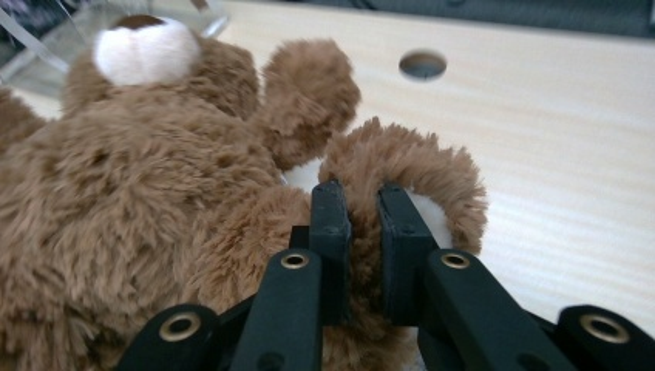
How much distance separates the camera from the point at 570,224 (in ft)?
0.80

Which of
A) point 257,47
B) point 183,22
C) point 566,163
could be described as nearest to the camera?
point 566,163

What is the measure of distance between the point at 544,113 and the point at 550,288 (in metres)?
0.16

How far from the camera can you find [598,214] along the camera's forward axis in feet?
0.80

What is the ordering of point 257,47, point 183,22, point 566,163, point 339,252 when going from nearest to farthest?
point 339,252 < point 566,163 < point 257,47 < point 183,22

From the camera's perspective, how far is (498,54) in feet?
1.16

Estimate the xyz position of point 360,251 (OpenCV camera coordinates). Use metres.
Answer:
(0.010, 0.019, 0.098)

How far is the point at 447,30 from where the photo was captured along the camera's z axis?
388 millimetres

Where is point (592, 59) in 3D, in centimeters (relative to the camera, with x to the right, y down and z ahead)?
(26.5, -12.6, 33.3)

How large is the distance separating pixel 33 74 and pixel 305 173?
0.43 m

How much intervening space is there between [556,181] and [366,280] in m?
0.24

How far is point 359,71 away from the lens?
0.37 metres

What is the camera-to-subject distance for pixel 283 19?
1.464 feet

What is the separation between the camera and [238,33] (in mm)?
441

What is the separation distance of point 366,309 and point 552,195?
0.23m

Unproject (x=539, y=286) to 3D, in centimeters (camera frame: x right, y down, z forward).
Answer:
(14.2, 6.8, 22.2)

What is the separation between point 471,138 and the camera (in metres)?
0.30

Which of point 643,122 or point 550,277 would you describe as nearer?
point 550,277

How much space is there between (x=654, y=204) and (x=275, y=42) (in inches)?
15.70

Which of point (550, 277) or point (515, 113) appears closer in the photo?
point (550, 277)

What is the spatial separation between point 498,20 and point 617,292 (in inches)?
58.89

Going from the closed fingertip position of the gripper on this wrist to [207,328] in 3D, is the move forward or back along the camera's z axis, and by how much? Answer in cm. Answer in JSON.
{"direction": "back", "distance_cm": 5.4}

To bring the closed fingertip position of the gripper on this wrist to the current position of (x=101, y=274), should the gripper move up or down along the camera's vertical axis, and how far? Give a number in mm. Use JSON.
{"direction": "down", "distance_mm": 23}

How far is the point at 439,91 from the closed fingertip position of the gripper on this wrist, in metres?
0.26

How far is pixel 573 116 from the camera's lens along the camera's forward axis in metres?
0.30

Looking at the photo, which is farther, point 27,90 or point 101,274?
point 27,90

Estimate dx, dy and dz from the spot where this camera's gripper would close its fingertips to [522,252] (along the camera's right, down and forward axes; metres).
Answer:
(0.130, 0.041, 0.124)
